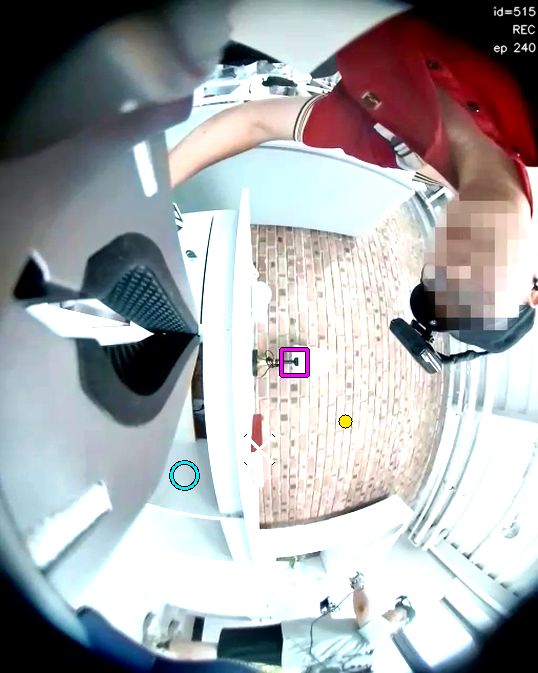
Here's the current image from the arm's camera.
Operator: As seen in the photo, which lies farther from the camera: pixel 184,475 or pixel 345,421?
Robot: pixel 345,421
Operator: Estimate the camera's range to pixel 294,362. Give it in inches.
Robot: 30.0 inches
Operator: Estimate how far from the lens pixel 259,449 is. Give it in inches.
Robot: 17.1 inches
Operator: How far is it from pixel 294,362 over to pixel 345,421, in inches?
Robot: 22.5 inches
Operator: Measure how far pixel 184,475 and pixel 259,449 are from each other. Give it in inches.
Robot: 12.7 inches
